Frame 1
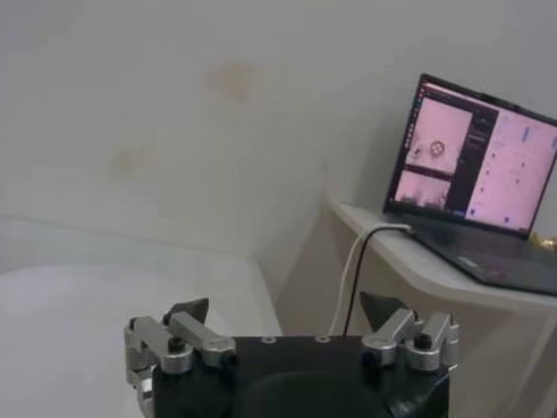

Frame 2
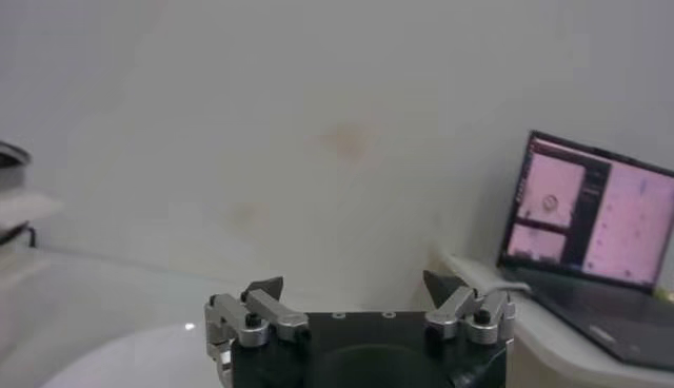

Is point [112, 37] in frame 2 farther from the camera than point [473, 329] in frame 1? No.
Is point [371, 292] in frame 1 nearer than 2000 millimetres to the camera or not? Yes.
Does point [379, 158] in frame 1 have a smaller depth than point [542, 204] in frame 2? No.
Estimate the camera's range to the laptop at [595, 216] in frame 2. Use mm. 635 millimetres.
